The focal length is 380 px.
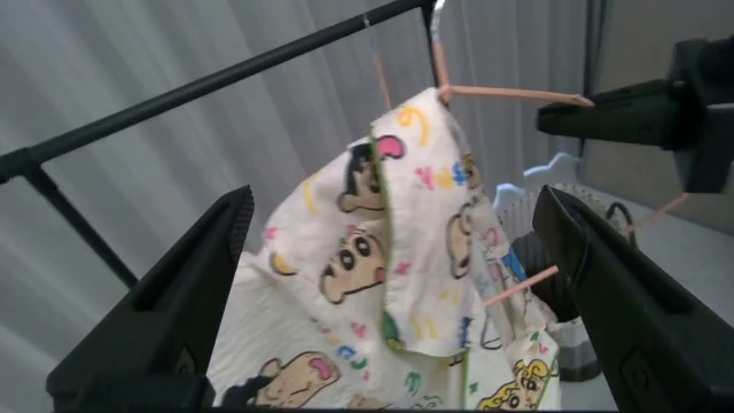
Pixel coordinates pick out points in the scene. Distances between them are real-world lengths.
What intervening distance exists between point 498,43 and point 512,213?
74.6 centimetres

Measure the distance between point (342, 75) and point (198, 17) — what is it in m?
0.459

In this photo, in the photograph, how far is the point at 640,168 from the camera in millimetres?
1536

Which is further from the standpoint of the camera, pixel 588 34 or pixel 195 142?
pixel 588 34

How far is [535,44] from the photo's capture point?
157.2 cm

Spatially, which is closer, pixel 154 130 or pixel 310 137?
pixel 154 130

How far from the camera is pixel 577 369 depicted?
104.0 cm

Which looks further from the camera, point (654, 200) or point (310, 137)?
point (654, 200)

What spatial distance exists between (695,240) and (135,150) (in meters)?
1.946

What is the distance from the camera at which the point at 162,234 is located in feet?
4.039

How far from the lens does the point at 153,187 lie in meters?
1.154

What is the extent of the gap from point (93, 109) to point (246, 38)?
455mm

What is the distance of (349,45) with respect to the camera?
48.01 inches

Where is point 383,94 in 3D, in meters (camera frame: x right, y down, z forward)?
(0.067, -0.415, 1.346)

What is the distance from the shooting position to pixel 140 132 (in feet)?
3.459

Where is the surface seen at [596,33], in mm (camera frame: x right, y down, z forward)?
(977, -743, 1556)

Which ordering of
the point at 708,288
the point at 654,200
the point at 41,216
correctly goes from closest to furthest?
the point at 41,216
the point at 708,288
the point at 654,200

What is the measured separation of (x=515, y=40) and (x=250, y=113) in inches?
43.22

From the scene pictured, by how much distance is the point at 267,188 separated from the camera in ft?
4.371

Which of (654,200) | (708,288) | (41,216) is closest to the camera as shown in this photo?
(41,216)

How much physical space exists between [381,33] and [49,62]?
0.923 meters

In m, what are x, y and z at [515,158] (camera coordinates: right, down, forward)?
(0.733, -0.247, 1.815)

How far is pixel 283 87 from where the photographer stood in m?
1.198
